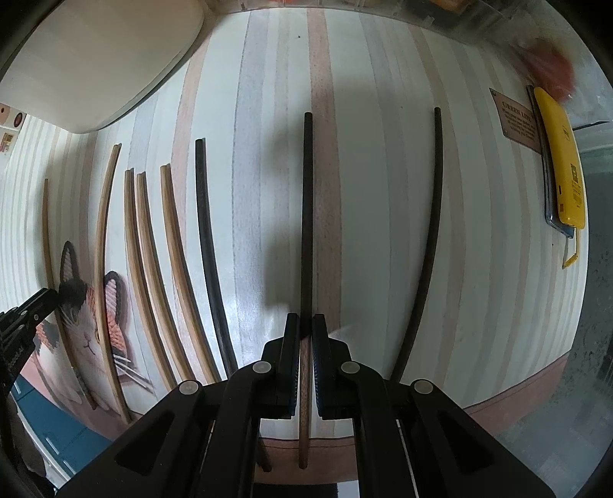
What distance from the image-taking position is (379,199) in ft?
0.353

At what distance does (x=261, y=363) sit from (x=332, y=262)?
0.058 m

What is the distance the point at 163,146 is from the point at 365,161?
4.38 inches

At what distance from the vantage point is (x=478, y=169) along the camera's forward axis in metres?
0.103

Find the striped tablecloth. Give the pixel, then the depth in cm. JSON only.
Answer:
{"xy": [267, 192], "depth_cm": 11.2}

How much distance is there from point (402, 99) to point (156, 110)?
0.142 metres

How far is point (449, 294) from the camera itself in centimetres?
11.5

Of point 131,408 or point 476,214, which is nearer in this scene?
point 476,214

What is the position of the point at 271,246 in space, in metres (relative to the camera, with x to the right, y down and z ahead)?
(-0.018, -0.006, 0.116)

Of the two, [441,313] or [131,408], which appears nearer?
[441,313]

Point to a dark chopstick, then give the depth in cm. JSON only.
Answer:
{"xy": [307, 210], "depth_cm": 11.2}

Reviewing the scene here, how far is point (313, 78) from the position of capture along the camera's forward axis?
0.098 metres

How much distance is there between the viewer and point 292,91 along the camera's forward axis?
0.101 metres

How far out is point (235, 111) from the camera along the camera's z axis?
103mm

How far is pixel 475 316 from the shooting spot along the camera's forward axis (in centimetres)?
11.7

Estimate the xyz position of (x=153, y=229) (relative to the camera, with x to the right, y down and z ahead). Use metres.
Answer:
(-0.088, -0.017, 0.116)

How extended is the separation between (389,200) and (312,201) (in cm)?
3.7

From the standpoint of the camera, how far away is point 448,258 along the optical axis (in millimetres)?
112

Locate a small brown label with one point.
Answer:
(517, 119)
